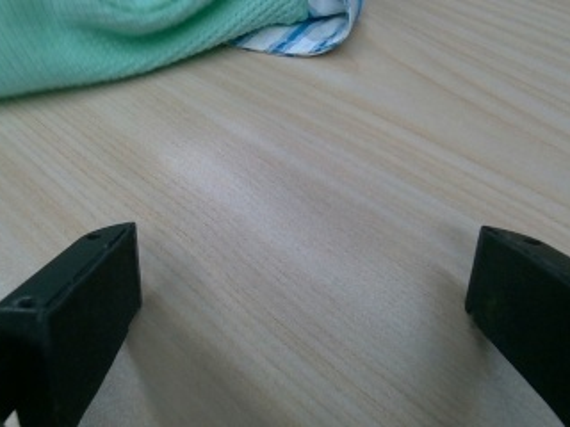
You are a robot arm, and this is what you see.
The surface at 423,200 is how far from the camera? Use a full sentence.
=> The surface at 423,200 appears at a camera distance of 11.7 cm.
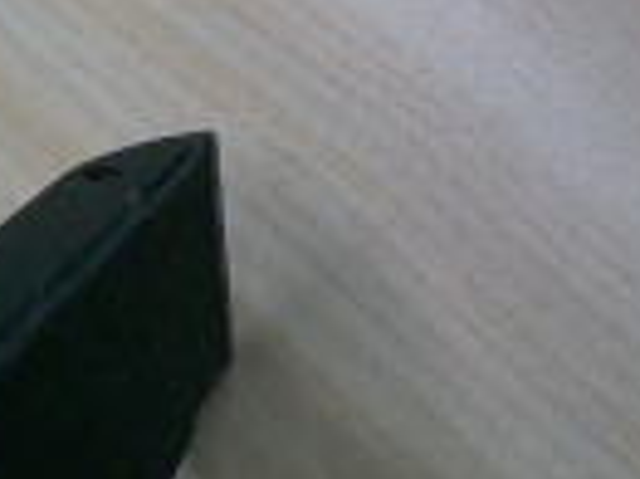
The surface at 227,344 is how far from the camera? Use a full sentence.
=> The surface at 227,344 appears at a camera distance of 10.4 cm.
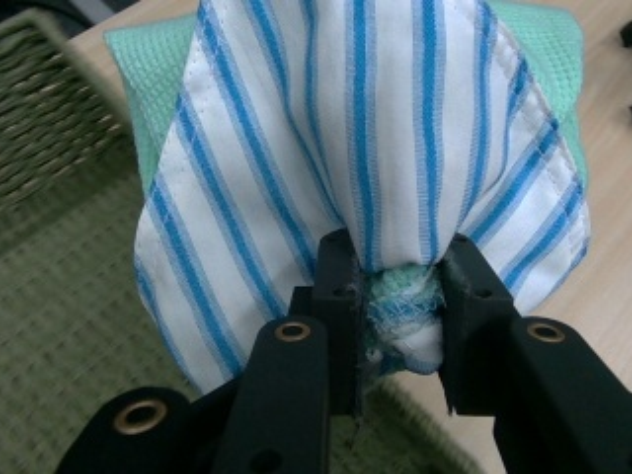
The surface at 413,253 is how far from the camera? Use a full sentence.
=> The surface at 413,253 appears at a camera distance of 8.8 cm.
